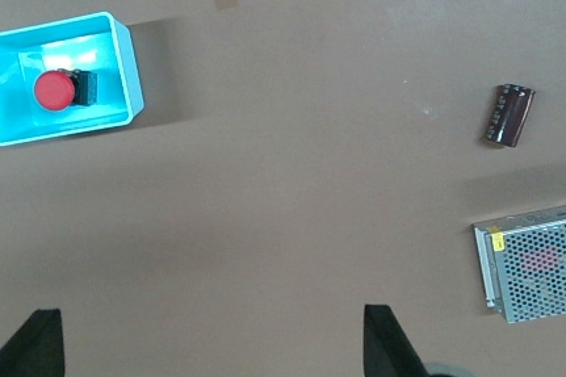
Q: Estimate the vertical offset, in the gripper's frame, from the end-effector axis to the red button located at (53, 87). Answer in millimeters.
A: up 71
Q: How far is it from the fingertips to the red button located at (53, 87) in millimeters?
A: 376
